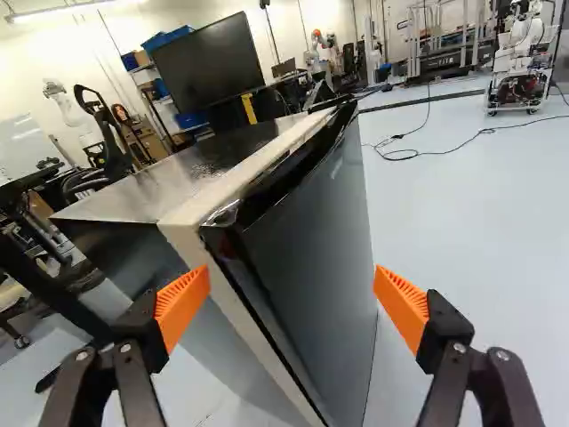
closer to camera (point 497,202 vs the fridge at 133,253) ... The fridge at 133,253
the pale strip at 190,224/point 411,346 farther from lens ... The pale strip at 190,224
point 183,143 range from camera ... 457 centimetres
